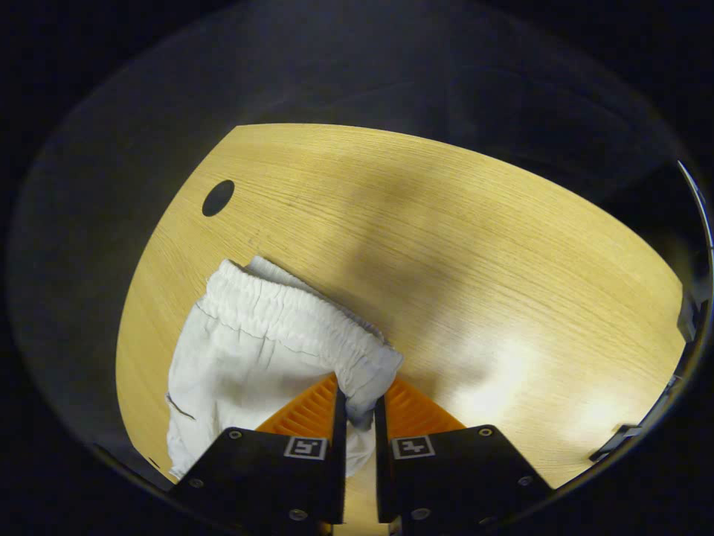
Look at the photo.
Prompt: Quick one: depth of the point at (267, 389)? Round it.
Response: 0.15 meters

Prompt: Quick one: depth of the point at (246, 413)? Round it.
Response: 0.14 meters

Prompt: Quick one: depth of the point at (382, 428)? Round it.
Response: 0.08 meters

